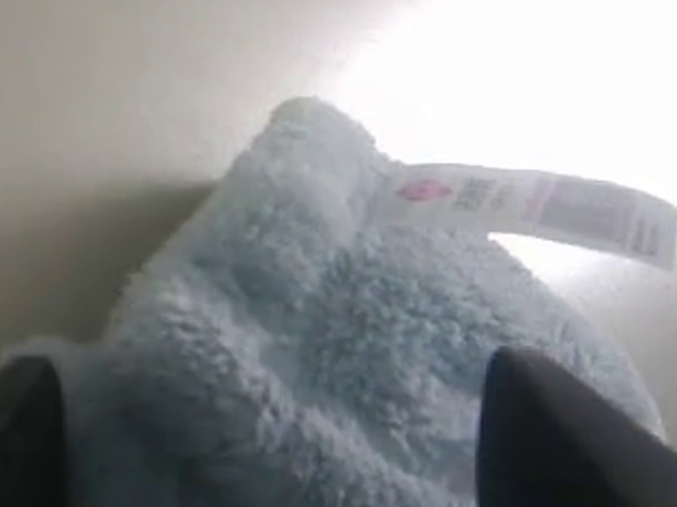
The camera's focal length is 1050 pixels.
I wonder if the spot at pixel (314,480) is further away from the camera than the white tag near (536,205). no
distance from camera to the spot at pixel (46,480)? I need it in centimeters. approximately 10.8 centimeters
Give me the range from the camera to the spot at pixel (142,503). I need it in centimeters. approximately 12.4 centimeters
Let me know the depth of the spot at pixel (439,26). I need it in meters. approximately 0.316 meters
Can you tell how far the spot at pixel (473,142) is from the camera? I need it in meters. approximately 0.305 meters
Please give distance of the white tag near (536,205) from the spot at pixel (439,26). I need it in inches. approximately 6.4 inches
